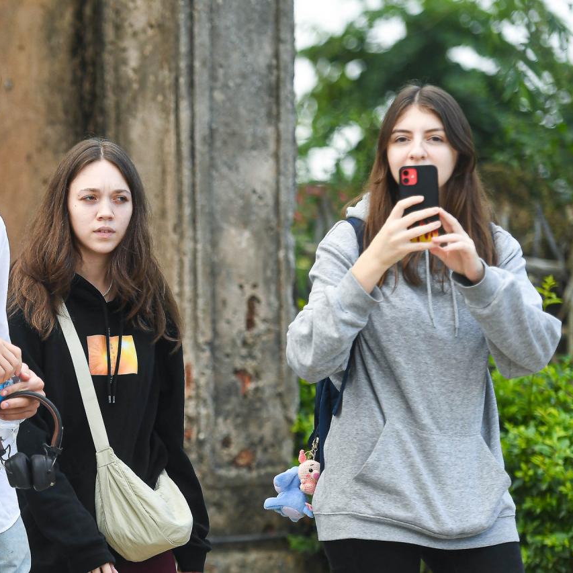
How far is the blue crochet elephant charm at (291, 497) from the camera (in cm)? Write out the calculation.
Edge pixels: (280, 473), (296, 521)
Real size ~ 14.4 cm
Size in pixels = sqrt((296 - 280)**2 + (521 - 473)**2) = 51 px
Focal length ~ 2070 px
Distance = focal length * real size / size in pixels = 2070 * 14.4 / 51 = 584.5 cm
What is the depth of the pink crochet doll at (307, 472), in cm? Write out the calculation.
Edge pixels: (305, 451), (305, 494)
Real size ~ 11.9 cm
Size in pixels = 494 - 451 = 43 px
Distance = focal length * real size / size in pixels = 2070 * 11.9 / 43 = 572.9 cm
